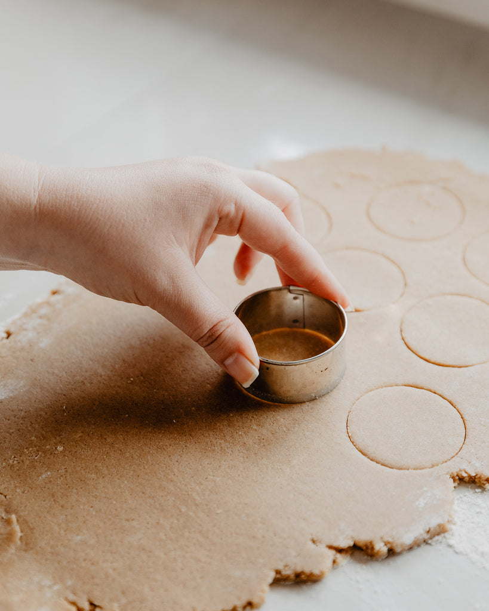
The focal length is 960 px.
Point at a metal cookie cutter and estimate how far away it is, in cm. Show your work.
Pixel: (295, 317)
Endpoints: (283, 286), (307, 400)
Apparent span = √((307 − 283)² + (400 − 286)²) = 116 px
Physical span ≈ 5.2 cm
Depth = focal length × physical span / apparent span = 960 × 5.2 / 116 = 43.0 cm
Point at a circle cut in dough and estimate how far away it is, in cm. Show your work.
Pixel: (406, 428)
Endpoints: (348, 420), (464, 435)
Apparent span = √((464 − 348)² + (435 − 420)²) = 117 px
Physical span ≈ 4.9 cm
Depth = focal length × physical span / apparent span = 960 × 4.9 / 117 = 40.2 cm
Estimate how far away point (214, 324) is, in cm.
37.7
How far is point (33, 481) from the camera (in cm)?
39.6
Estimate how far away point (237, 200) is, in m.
0.391
